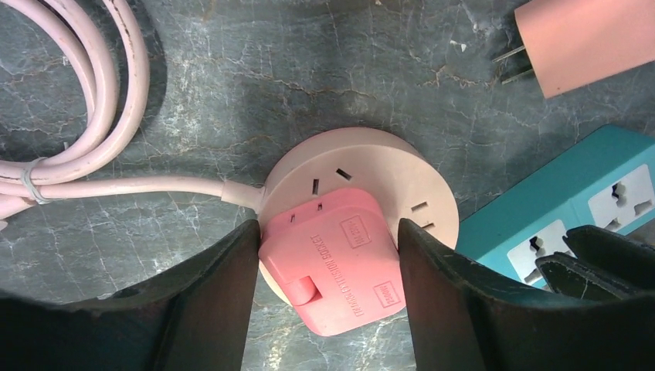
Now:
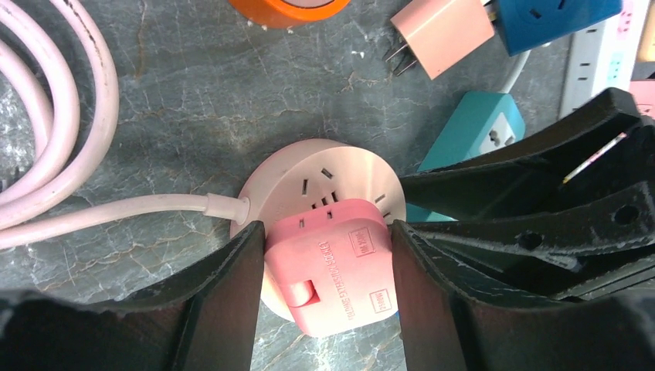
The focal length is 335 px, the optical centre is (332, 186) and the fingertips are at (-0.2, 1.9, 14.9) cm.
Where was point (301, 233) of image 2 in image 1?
[290, 227]
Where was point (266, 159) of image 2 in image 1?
[311, 137]
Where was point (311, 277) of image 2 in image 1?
[309, 272]
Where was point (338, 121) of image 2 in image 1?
[410, 118]
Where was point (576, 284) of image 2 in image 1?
out of view
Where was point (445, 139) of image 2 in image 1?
[545, 175]
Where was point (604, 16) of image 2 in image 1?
out of view
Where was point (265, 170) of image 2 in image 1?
[298, 152]
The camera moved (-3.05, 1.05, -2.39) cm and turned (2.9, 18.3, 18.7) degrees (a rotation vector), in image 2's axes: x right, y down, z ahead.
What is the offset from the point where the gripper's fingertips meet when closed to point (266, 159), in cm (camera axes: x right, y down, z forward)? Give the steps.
In image 1: (311, 137)
Lens distortion: small
With the camera's turn undone = (311, 137) rotated by (-2.9, -18.3, -18.7) degrees = (186, 179)
Shift in x = 186 - 266 = -80 px
Pixels from centre = 186 - 332 = -146 px
Depth = (focal length * move right - pixels from centre * move ahead) / shift = (335 * (-3.05) - (-146) * (-2.39)) / (-80) = (-1021.75 - 348.94) / (-80) = -1370.69 / (-80) = 17.1 cm
Right of the camera = (x - centre x) * depth / focal length = (266 - 332) * 17.1 / 335 = -3.4 cm
Down from the camera = (y - centre y) * depth / focal length = (159 - 186) * 17.1 / 335 = -1.4 cm
From the fingertips = (right, down, depth) - fingertips = (-3.4, -1.4, 17.1) - (-0.2, 1.9, 14.9) = (-3.2, -3.3, 2.2) cm
Would closing now pinch that exact spot? no
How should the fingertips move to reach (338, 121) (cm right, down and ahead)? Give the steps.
In image 1: (410, 118)
Lens distortion: small
With the camera's turn undone = (410, 118) rotated by (-2.9, -18.3, -18.7) degrees = (281, 132)
Shift in x = 281 - 338 = -57 px
Pixels from centre = 281 - 332 = -51 px
Depth = (focal length * move right - pixels from centre * move ahead) / shift = (335 * (-3.05) - (-51) * (-2.39)) / (-57) = (-1021.75 - 121.89) / (-57) = -1143.64 / (-57) = 20.1 cm
Right of the camera = (x - centre x) * depth / focal length = (338 - 332) * 20.1 / 335 = 0.4 cm
Down from the camera = (y - centre y) * depth / focal length = (121 - 186) * 20.1 / 335 = -3.9 cm
From the fingertips = (right, down, depth) - fingertips = (0.4, -3.9, 20.1) - (-0.2, 1.9, 14.9) = (0.6, -5.8, 5.2) cm
Would closing now pinch that exact spot? no
